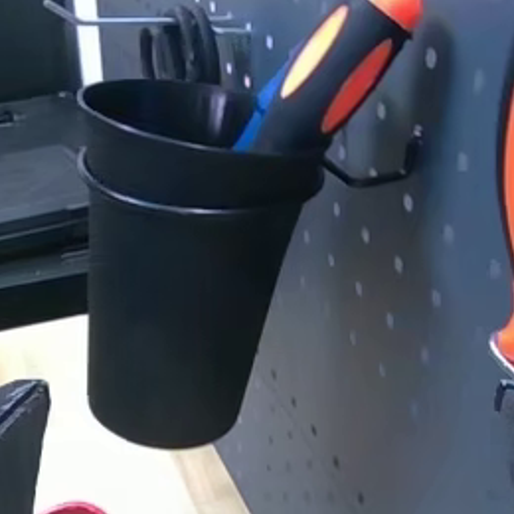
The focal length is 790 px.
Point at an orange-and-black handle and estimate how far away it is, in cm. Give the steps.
Position in the image: (346, 56)
Edge pixels: (301, 46), (367, 96)
Size in the image = √((367 − 301)² + (96 − 46)²) = 83 px
Actual size ≈ 2.5 cm
Depth = focal length × actual size ÷ size in the image = 790 × 2.5 ÷ 83 = 23.8 cm
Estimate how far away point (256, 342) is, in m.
0.286
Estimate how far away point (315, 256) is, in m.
0.355
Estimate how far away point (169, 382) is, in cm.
27.9
